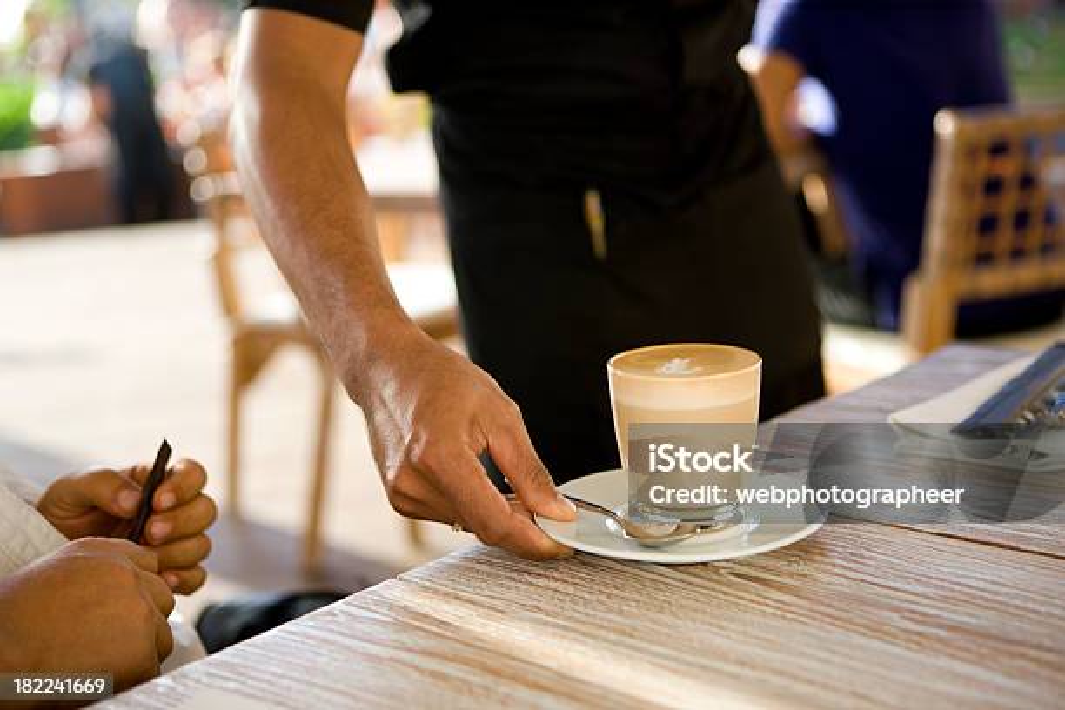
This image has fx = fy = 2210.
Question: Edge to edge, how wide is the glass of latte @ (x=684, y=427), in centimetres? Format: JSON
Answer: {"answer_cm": 7.7}

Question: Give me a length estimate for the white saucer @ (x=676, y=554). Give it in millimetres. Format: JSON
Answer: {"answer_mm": 148}

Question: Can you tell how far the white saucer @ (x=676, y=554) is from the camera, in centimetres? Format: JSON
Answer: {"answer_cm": 115.9}

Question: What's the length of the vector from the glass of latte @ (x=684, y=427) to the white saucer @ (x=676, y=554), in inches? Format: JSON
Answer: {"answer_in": 3.1}

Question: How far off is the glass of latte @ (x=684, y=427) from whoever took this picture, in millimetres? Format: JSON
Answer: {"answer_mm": 1200}

